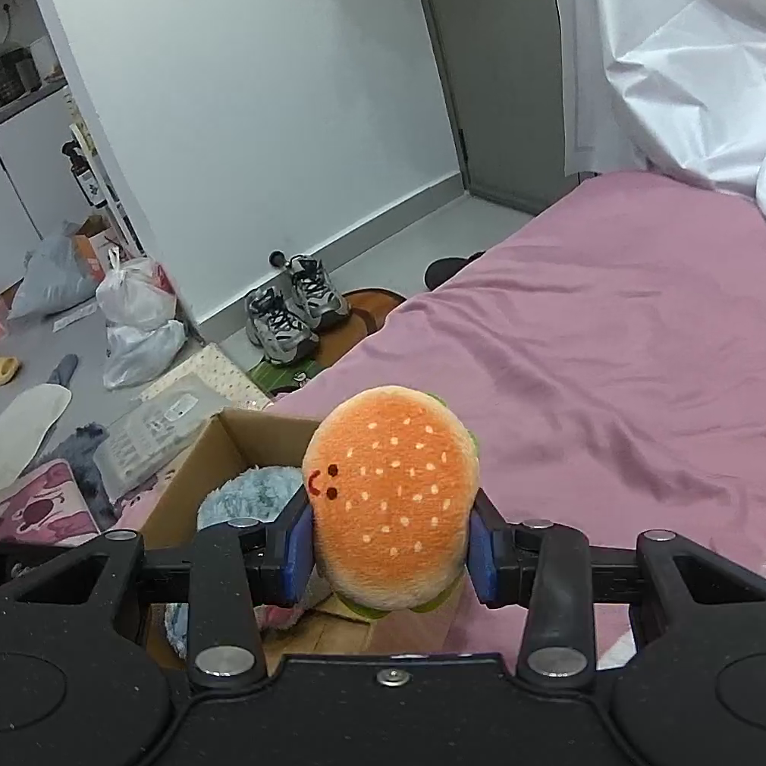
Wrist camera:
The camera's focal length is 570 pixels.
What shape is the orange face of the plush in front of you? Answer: It's a rounded oval.
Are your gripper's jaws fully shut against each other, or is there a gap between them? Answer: There's a gap between them, because they're holding a plush toy.
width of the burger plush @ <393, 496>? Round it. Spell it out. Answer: Four centimetres.
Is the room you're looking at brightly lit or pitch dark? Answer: Fairly bright, not dark
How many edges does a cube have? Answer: Twelve edges
